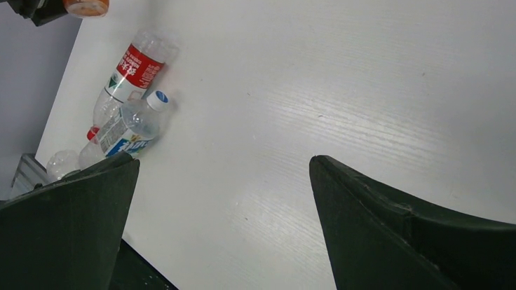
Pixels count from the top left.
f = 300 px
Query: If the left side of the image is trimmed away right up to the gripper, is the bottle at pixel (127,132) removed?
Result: Yes
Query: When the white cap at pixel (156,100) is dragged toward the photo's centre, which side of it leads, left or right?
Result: Right
